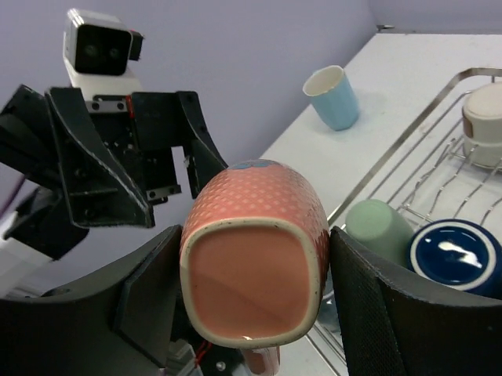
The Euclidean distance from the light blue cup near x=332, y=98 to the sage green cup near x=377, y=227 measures 31.7 centimetres.
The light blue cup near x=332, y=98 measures 7.7 centimetres across.
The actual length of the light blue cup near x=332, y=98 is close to 12.9 centimetres.
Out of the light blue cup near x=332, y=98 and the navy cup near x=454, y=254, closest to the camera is the navy cup.
